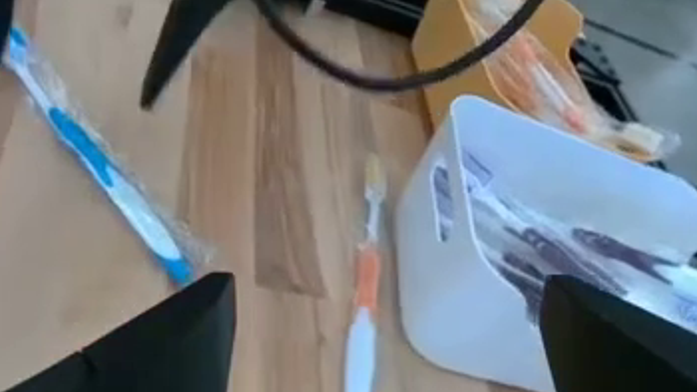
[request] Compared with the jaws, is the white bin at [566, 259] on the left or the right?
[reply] In this image, the white bin at [566, 259] sits on the gripper's right.
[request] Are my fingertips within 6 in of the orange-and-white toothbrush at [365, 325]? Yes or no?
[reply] no
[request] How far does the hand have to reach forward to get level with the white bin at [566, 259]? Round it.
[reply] Projected onto the approach axis, the distance from the fingertips to the white bin at [566, 259] comes to 23 cm.
